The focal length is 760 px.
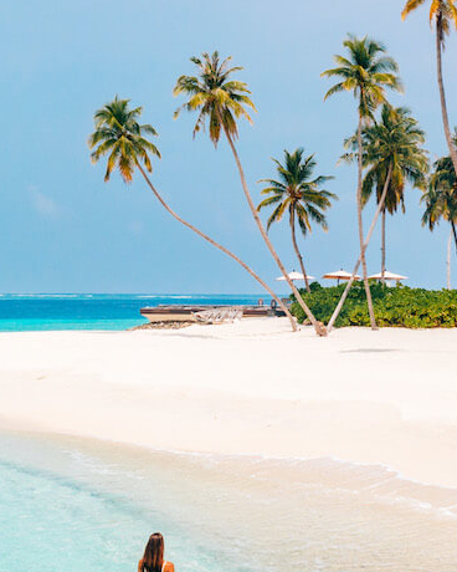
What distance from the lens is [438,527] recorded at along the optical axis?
930 cm

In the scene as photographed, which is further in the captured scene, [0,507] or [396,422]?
[396,422]

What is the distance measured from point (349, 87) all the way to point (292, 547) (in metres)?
36.3

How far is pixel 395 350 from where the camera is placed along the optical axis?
99.7 feet

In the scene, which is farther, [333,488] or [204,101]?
[204,101]

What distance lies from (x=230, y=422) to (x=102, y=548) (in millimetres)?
6973

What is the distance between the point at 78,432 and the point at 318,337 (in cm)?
2472

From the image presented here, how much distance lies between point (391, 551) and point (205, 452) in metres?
5.36

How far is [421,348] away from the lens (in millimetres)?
31032

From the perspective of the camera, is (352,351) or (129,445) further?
(352,351)

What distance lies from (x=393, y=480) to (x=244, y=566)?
3.71 metres

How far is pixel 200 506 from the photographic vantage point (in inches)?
409

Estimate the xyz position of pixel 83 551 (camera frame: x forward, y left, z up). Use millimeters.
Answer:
(8814, 1721, -3171)

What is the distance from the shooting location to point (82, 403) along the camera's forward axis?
60.6ft

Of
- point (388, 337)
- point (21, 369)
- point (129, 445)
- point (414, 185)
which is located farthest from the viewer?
point (414, 185)

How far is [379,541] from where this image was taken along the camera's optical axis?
29.3 ft

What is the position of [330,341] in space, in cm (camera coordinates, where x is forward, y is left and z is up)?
(3606, -471, -261)

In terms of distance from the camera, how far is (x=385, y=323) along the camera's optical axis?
45.5 m

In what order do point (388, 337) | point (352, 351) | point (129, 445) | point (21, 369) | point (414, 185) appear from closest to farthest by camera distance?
1. point (129, 445)
2. point (21, 369)
3. point (352, 351)
4. point (388, 337)
5. point (414, 185)

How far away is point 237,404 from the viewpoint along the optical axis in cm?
1743

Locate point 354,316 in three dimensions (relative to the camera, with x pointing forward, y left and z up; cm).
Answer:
(4763, -762, -192)

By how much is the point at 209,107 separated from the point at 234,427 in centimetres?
3045

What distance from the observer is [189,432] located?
15010 millimetres
